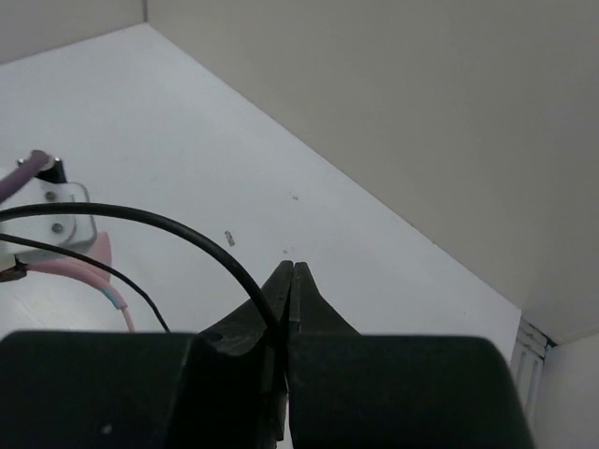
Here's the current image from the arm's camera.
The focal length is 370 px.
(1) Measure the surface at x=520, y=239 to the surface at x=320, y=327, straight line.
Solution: about 721 mm
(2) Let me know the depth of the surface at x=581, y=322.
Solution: about 719 mm
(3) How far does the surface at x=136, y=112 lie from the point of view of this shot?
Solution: about 723 mm
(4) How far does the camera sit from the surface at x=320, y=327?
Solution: about 80 mm
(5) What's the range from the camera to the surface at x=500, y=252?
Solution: about 724 mm
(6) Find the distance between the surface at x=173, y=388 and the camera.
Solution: about 31 mm
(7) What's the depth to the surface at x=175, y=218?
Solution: about 627 mm
